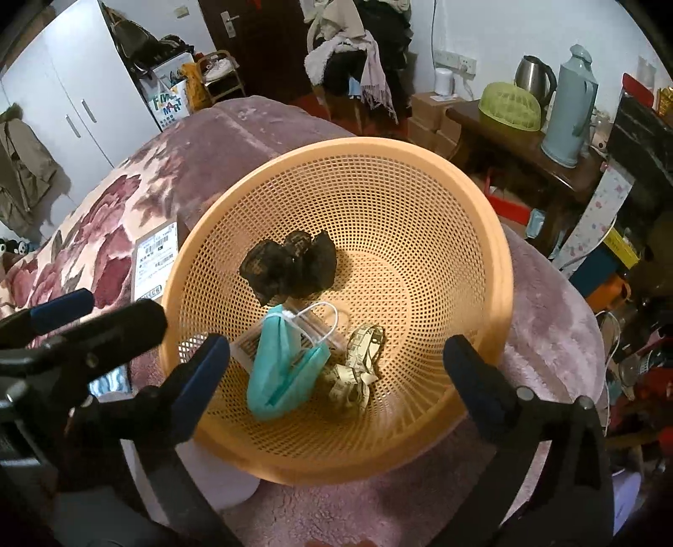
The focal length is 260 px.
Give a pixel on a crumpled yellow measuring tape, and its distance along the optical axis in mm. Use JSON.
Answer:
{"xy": [357, 370], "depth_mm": 188}

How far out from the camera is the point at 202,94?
1.194m

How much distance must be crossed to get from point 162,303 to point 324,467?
196mm

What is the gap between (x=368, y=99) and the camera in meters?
1.178

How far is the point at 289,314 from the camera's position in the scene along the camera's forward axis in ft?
0.653

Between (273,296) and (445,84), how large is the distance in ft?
4.606

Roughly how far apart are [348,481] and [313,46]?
1.725m

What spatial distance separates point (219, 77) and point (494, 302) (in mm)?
1749

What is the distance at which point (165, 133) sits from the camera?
831mm

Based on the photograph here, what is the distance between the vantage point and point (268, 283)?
22.4 centimetres

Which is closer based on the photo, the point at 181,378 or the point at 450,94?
the point at 181,378

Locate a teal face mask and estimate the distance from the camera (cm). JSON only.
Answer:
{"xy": [282, 375], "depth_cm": 16.1}

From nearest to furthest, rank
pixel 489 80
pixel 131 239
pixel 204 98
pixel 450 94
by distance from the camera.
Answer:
pixel 131 239 < pixel 489 80 < pixel 450 94 < pixel 204 98

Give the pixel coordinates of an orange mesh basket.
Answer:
(336,147)

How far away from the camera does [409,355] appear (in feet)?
0.686

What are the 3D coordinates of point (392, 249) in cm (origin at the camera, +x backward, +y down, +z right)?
(-26.3, -1.9, 6.1)

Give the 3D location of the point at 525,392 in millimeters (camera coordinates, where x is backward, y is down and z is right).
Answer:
(-60, 41, 63)

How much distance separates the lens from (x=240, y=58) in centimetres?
144.2

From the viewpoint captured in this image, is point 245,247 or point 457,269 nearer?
point 457,269

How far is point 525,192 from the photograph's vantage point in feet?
2.609
